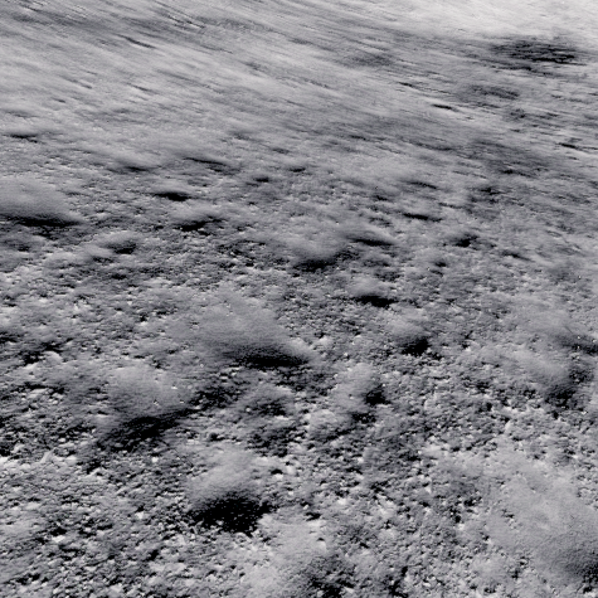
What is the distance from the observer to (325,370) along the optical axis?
510 cm

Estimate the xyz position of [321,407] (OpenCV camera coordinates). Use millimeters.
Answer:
(245, 1272, 4633)

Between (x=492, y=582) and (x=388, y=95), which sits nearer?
(x=492, y=582)

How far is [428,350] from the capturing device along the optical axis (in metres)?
6.01

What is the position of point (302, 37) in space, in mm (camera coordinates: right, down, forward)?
(45, -14595, 24090)

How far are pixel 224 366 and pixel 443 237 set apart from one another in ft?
20.9

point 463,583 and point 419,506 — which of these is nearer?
point 463,583

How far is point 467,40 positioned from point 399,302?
168 ft

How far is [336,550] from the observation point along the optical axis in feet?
11.3

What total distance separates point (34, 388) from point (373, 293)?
498 cm

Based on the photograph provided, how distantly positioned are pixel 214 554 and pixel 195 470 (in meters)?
0.75

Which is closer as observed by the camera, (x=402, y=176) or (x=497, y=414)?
(x=497, y=414)

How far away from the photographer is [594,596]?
12.8ft

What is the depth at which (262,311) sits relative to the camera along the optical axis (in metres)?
5.64

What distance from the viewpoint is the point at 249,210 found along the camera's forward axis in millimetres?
7833

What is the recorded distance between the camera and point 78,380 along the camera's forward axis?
395 centimetres

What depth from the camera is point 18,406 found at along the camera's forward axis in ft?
11.7

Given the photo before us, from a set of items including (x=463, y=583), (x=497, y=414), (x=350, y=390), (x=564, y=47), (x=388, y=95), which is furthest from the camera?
(x=564, y=47)

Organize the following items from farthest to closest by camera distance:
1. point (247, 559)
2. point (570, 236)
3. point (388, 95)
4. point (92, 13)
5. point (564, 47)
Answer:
point (564, 47) > point (388, 95) > point (92, 13) > point (570, 236) > point (247, 559)

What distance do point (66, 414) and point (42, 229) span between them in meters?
3.31

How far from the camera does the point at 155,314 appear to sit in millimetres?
5013

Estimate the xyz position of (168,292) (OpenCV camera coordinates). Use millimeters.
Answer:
(-1811, -71, 5391)

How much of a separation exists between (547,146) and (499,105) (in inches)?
242
